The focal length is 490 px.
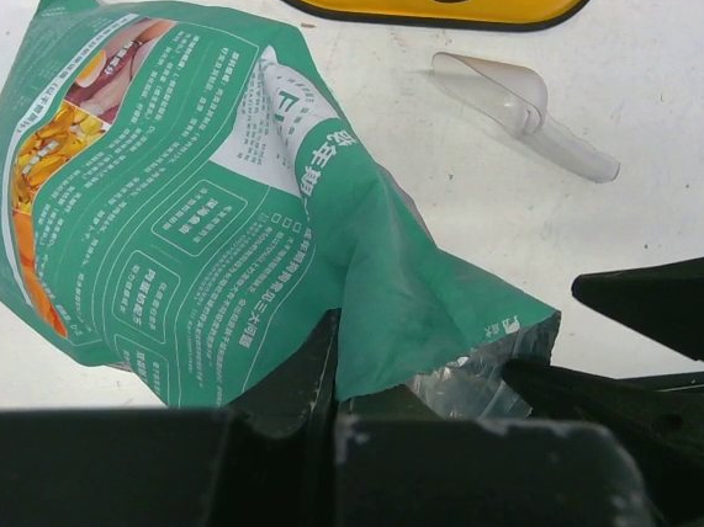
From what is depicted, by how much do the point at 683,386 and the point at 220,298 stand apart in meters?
0.61

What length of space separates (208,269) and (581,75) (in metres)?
0.46

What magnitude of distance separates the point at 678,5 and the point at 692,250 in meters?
0.26

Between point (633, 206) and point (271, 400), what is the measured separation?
1.790 ft

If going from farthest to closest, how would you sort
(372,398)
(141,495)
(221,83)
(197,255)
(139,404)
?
(139,404) > (221,83) > (197,255) > (372,398) > (141,495)

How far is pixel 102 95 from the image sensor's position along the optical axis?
0.22 m

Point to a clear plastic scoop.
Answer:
(527,106)

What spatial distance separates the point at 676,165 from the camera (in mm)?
522

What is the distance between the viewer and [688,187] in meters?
0.53

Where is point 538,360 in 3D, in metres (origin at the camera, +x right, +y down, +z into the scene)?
(0.081, 0.042, 0.208)

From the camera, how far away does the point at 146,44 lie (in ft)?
0.75

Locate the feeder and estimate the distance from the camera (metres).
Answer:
(379, 0), 0.414 metres

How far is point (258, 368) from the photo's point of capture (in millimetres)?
167

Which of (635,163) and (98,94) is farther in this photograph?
(635,163)

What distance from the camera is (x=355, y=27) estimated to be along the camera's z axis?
0.43m

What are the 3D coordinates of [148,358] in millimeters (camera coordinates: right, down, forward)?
(-78, 37, 186)

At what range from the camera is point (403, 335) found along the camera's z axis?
0.350 feet

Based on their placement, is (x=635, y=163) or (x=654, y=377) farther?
(x=654, y=377)

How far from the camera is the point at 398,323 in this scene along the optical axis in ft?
0.36
